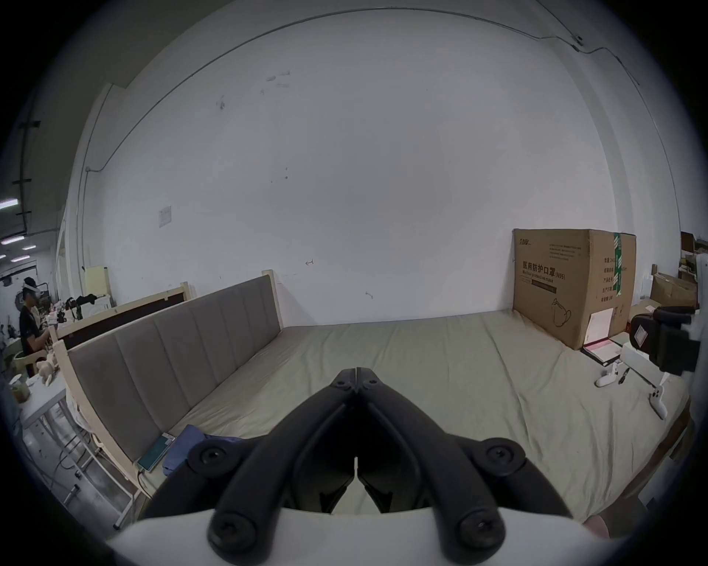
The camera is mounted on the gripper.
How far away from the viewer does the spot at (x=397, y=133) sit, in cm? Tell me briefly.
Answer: About 98.5 cm.
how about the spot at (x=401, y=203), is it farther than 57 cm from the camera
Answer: yes
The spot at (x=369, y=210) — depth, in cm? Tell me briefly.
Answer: Depth: 110.5 cm.
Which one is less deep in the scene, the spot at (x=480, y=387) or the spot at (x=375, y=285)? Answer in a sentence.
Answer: That's the spot at (x=480, y=387).
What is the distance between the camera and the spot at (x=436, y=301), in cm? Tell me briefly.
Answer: 115.6 cm from the camera.
